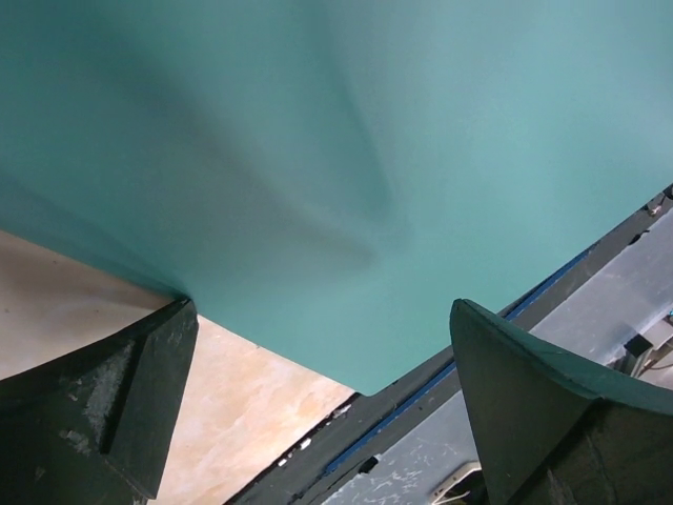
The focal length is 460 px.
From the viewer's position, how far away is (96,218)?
0.110m

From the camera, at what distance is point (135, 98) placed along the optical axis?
3.78 inches

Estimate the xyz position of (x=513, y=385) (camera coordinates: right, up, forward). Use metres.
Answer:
(0.038, -0.029, 0.100)

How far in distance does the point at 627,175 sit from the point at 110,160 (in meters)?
0.265

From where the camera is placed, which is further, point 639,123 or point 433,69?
point 639,123

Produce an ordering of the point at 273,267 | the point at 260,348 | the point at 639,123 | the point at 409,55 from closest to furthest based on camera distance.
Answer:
the point at 409,55, the point at 273,267, the point at 260,348, the point at 639,123

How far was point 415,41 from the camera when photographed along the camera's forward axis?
125 mm

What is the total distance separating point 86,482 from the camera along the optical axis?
0.081 meters

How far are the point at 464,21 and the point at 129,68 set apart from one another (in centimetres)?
9.3

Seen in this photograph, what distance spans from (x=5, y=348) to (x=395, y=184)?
0.129 m

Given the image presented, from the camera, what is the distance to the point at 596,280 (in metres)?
0.382

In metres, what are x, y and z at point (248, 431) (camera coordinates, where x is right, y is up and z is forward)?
(-0.046, -0.093, 0.233)

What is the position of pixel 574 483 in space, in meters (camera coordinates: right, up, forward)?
(0.039, -0.038, 0.076)

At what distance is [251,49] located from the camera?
0.103 m

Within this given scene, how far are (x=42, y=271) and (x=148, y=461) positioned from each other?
0.055 metres

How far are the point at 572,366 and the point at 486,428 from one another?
35 millimetres

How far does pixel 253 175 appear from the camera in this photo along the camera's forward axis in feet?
0.412

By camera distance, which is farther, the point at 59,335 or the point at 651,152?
the point at 651,152

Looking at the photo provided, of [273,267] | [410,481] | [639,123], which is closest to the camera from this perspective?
[273,267]

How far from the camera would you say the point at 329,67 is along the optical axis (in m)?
0.116

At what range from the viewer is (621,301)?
1.595ft

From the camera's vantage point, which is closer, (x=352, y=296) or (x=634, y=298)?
(x=352, y=296)

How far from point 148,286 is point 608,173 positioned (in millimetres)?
233
